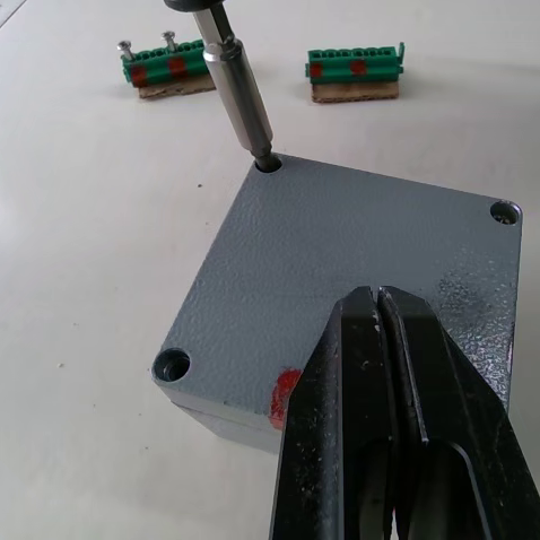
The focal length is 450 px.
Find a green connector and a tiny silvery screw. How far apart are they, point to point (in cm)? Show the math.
Green connector: pixel (379, 64), depth ≈ 22.6 cm
Tiny silvery screw: pixel (124, 45), depth ≈ 21.8 cm
Offset in the image plane ≈ 12.6 cm
Depth offset = 22.6 - 21.8 = 0.8 cm
Straight-line distance = sqrt(offset in the image plane^2 + depth offset^2) = sqrt(12.6^2 + 0.8^2) = 12.6 cm
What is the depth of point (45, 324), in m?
0.169
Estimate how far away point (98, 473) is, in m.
0.142
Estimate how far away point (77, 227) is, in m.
0.192
